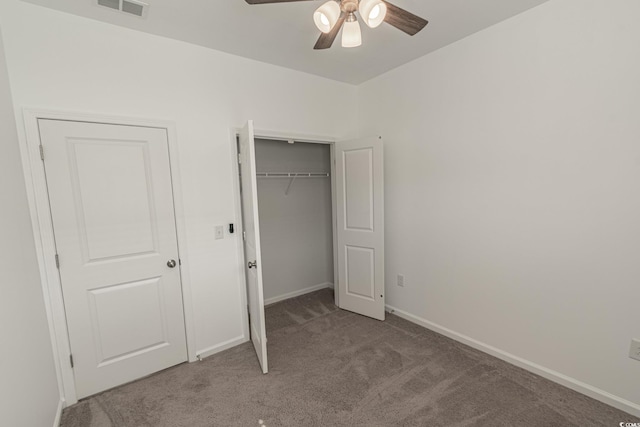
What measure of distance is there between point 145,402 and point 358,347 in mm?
1718

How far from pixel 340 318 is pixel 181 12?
3.11 metres

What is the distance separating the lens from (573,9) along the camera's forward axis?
1815 millimetres

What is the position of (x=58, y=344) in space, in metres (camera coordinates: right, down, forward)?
(-1.82, 0.91, 1.93)

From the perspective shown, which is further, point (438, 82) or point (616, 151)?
point (438, 82)

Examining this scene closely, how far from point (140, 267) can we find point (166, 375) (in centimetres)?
92

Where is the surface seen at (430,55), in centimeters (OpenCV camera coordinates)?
(104, -149, 262)

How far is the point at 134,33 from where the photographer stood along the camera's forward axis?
208 centimetres

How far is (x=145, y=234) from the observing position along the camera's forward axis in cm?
220

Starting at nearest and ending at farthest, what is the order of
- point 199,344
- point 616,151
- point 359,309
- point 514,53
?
point 616,151 → point 514,53 → point 199,344 → point 359,309

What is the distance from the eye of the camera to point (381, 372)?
223 centimetres

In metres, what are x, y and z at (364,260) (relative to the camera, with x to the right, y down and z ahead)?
(0.51, 0.54, 3.16)

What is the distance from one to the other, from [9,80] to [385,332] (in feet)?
11.4

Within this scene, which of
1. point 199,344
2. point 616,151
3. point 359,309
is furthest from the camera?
point 359,309

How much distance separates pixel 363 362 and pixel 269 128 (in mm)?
2316

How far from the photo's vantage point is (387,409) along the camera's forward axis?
73.4 inches

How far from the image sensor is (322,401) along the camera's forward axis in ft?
6.40

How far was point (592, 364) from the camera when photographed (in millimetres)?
1904

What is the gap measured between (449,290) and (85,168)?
125 inches

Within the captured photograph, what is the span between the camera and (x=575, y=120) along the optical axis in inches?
73.1

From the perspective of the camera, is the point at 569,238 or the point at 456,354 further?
the point at 456,354

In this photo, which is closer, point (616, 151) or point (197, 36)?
point (616, 151)

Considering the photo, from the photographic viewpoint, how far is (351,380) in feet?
7.06
